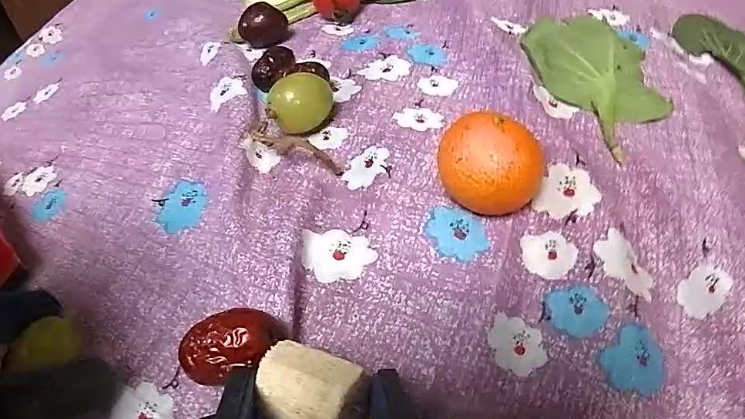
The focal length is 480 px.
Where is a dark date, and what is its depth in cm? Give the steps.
Pixel: (231, 340)
Opposite edges: (182, 367), (273, 318)
Span in the image = √((273 - 182)² + (367 - 318)²) = 103 px
Real span ≈ 3.0 cm
Distance = focal length · real span / span in the image = 480 · 3.0 / 103 = 14.0 cm
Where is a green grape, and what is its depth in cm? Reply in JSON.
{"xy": [300, 99], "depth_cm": 18.8}
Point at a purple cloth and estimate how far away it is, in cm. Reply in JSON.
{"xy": [655, 367], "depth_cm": 11.0}
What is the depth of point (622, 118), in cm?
16.9
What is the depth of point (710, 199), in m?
0.135
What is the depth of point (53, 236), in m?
0.200
